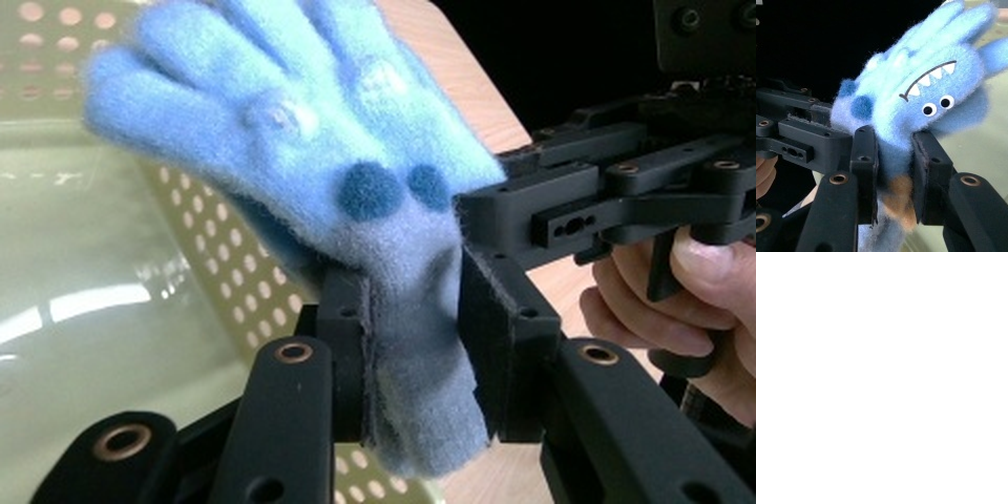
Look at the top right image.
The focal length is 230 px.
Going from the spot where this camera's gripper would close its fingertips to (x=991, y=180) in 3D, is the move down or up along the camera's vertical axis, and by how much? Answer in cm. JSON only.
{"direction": "down", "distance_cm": 4.7}

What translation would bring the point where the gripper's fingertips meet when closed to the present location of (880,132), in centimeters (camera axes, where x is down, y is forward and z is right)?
(-0.6, -1.7, -0.3)

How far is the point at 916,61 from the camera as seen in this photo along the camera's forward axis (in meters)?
0.09

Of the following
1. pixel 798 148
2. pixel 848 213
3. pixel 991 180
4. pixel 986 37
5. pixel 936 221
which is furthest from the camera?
pixel 986 37

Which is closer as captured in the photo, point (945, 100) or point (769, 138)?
point (945, 100)

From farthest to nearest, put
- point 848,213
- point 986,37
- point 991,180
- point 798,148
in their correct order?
point 986,37
point 991,180
point 798,148
point 848,213

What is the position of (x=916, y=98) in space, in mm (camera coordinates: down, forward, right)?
(-11, 91, 13)

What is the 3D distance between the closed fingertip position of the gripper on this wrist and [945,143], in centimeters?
19.9

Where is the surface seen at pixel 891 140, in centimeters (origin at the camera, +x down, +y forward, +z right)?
(0.6, 9.4, 0.4)

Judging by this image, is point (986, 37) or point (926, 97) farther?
point (986, 37)

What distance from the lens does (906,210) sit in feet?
0.32

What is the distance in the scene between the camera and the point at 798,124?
117mm

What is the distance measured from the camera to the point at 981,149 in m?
0.26

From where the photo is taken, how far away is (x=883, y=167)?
94 mm

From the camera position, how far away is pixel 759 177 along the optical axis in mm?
173

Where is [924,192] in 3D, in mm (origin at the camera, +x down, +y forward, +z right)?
(22, 76, 14)

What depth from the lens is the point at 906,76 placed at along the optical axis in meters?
0.09

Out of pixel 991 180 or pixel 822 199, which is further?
pixel 991 180

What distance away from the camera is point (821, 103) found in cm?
15.2

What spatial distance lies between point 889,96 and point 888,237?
6.0cm

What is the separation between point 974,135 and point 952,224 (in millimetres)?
224

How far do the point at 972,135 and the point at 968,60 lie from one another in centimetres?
21.0

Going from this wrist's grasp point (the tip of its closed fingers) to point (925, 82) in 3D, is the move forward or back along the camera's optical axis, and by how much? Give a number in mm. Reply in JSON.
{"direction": "back", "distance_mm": 24}

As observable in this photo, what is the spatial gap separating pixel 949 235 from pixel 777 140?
0.09 m

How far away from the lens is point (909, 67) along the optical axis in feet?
0.31
